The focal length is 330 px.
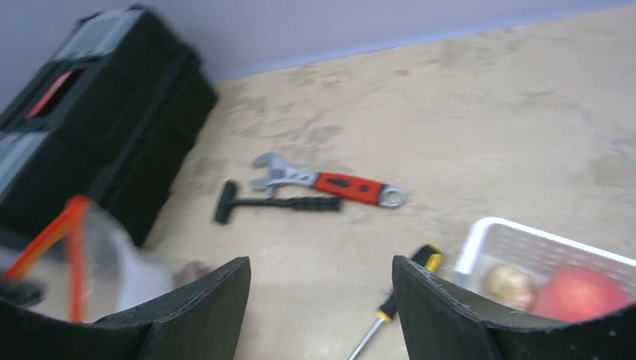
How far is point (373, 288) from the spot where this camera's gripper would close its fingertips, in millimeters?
274

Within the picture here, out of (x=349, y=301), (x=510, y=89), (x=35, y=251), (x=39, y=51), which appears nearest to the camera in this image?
(x=35, y=251)

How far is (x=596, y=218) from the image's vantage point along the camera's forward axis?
363mm

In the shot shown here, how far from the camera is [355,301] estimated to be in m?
0.396

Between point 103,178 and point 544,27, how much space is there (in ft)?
2.369

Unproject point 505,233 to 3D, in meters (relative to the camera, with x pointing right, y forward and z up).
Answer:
(0.180, 0.319, -0.049)

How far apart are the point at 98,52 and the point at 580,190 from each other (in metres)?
0.689

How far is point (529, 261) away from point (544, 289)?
0.147 ft

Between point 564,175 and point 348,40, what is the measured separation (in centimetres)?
42.9

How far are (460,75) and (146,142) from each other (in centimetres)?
51.4

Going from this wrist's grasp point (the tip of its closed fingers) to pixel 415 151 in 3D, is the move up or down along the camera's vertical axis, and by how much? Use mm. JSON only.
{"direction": "up", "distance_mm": 83}

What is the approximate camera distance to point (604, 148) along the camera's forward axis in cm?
39.9

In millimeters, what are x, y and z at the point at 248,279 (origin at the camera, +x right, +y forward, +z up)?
(-33, 144, -42)

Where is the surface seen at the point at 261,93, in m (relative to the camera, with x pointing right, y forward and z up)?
(-0.126, 0.657, 0.183)

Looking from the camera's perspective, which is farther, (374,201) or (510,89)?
(510,89)

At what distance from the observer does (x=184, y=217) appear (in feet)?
1.799

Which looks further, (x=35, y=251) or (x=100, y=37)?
(x=100, y=37)

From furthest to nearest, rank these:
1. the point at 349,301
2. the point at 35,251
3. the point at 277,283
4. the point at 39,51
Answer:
the point at 39,51 > the point at 277,283 > the point at 349,301 > the point at 35,251

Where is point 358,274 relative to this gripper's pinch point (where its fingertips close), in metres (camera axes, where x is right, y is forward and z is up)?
(0.046, 0.266, -0.078)

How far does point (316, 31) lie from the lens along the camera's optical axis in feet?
2.013

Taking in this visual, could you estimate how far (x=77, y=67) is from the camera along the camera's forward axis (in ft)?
1.607

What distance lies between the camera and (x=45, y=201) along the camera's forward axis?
40.1 centimetres

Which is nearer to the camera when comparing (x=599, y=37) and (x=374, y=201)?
(x=374, y=201)

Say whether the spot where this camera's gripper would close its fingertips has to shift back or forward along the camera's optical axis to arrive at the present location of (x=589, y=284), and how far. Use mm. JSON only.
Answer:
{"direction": "forward", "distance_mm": 126}

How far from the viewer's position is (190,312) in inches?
3.16

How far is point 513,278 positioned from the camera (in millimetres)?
314

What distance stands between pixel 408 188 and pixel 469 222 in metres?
0.090
